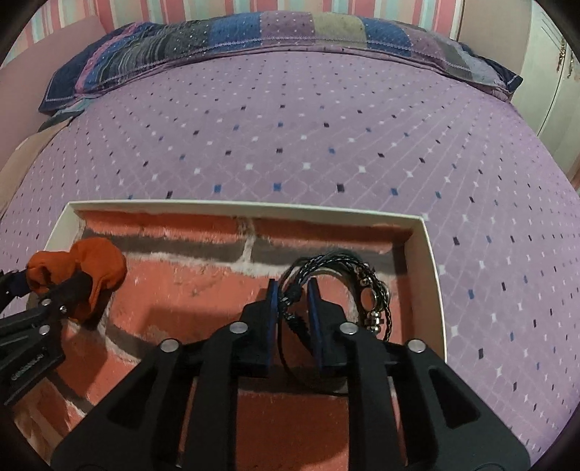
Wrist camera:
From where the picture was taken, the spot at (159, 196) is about 19 centimetres away.
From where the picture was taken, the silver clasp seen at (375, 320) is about 12 centimetres away.
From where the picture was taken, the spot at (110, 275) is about 13 centimetres away.
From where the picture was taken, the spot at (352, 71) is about 40 centimetres away.
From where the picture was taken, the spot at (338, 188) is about 19 centimetres away.
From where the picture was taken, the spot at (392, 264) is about 15 centimetres away.
